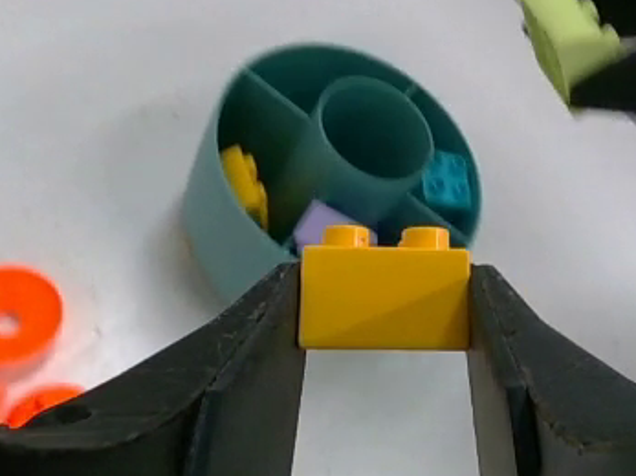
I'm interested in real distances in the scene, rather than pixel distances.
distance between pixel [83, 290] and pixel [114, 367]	4 cm.
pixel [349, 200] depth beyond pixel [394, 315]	21 cm.
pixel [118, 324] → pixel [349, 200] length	14 cm.
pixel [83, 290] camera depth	39 cm.
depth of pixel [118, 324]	38 cm.
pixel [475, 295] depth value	13 cm.
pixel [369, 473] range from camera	39 cm.
